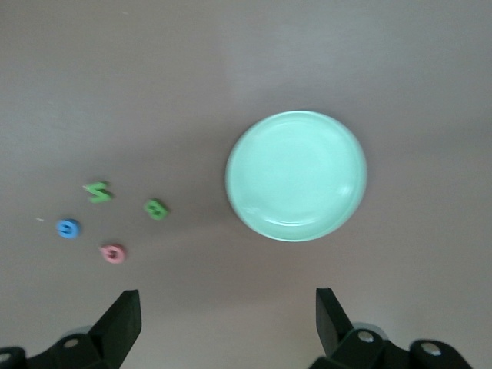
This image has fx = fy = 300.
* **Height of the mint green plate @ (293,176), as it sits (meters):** 0.025
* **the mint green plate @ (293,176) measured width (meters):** 0.203
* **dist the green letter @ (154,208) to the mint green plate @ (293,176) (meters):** 0.225
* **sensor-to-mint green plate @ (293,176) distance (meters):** 0.454
